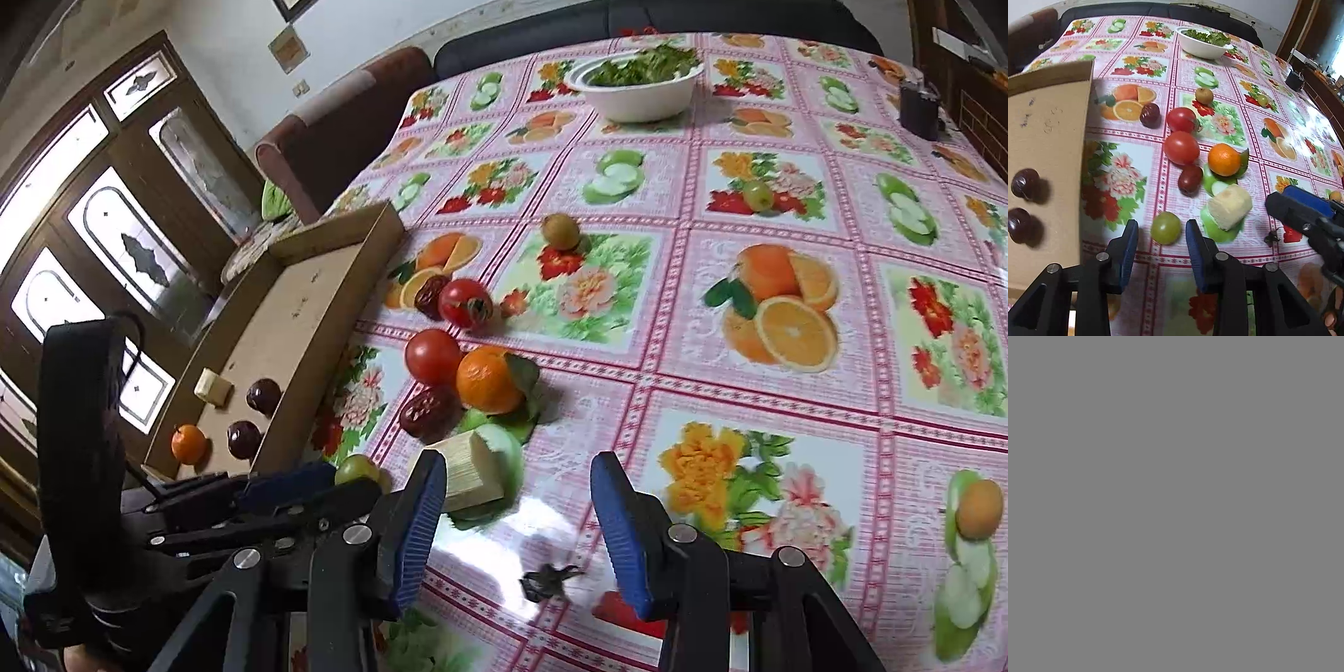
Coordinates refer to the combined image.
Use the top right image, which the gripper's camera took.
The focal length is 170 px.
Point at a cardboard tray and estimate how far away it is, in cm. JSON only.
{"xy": [1031, 132], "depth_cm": 15.4}
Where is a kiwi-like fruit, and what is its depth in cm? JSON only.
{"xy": [1204, 96], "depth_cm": 21.0}
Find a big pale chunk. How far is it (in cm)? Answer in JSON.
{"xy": [1230, 206], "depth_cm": 12.6}
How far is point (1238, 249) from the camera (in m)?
0.133
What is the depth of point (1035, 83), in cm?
18.9
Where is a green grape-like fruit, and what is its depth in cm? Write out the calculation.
Position in the image: (1166, 227)
Opposite edges: (1152, 224), (1181, 234)
Apparent size = √((1181 − 1152)² + (234 − 224)²) = 31 px
Physical size ≈ 2.4 cm
Depth = focal length × physical size ÷ apparent size = 170 × 2.4 ÷ 31 = 13.2 cm
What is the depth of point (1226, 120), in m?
0.217
